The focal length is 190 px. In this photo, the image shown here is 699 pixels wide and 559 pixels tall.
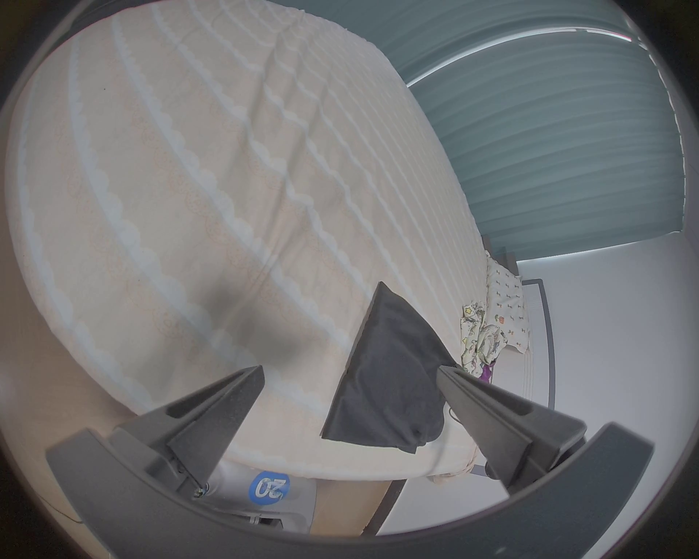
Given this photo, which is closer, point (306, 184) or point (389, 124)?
point (306, 184)

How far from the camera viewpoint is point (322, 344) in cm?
19.4

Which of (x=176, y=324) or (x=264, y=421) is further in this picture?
(x=264, y=421)

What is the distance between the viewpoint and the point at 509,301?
1082 mm

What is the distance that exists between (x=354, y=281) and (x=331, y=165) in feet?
0.54

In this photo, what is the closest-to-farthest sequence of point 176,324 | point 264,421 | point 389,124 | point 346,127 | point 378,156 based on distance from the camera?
point 176,324 < point 264,421 < point 346,127 < point 378,156 < point 389,124

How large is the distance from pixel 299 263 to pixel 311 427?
17.4 cm

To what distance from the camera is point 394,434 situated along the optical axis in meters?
0.23

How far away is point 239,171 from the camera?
149 millimetres

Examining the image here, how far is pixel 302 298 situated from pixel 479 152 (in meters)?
1.64

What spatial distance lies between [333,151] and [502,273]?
62.19 inches

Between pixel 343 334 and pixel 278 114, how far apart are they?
286 mm

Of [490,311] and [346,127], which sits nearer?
[346,127]

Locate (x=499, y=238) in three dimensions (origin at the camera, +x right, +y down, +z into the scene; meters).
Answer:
(1.427, -0.395, 1.474)

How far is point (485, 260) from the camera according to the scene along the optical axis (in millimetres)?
1260

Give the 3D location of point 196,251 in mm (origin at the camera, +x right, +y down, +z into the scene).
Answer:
(-118, -22, 121)

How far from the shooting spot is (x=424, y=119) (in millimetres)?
788

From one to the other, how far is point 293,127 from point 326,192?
0.10 m

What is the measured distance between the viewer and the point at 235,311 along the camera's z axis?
0.14 m

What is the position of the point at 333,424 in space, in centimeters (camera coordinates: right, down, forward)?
(-1.6, 15.6, 17.3)

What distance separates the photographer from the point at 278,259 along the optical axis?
0.564 feet

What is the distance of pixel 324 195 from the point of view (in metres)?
0.22

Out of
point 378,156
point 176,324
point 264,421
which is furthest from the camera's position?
point 378,156
